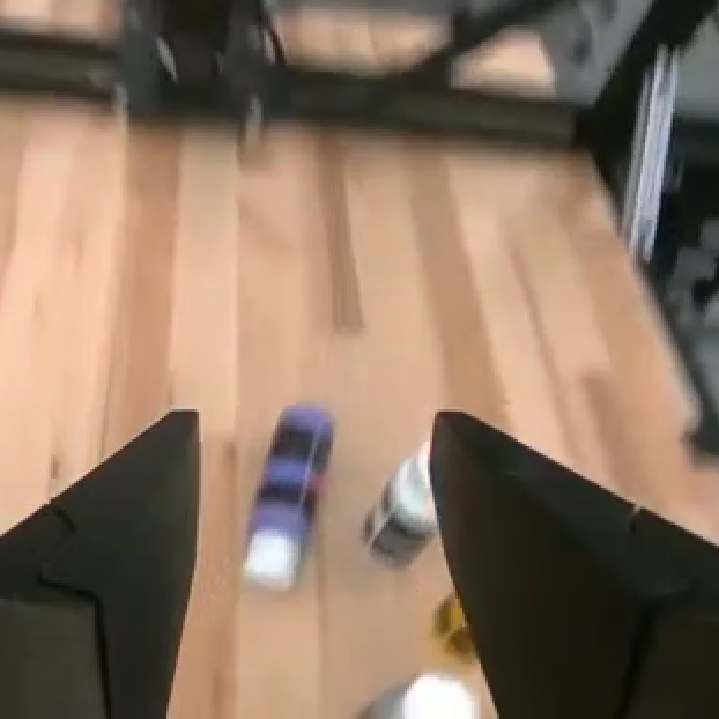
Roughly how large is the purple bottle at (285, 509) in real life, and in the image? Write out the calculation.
True size ≈ 10.1 cm
Opposite edges: (269, 585), (309, 404)
Apparent size = √((309 − 269)² + (585 − 404)²) = 185 px
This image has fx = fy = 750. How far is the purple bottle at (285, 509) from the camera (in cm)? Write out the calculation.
Depth = focal length × true size ÷ apparent size = 750 × 10.1 ÷ 185 = 40.9 cm
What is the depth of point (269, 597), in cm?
39.3
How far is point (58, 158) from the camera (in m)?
0.570
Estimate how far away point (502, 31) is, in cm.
57.8
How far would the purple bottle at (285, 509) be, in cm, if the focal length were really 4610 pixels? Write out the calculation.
Depth = focal length × true size ÷ apparent size = 4610 × 10.1 ÷ 185 = 251.7 cm
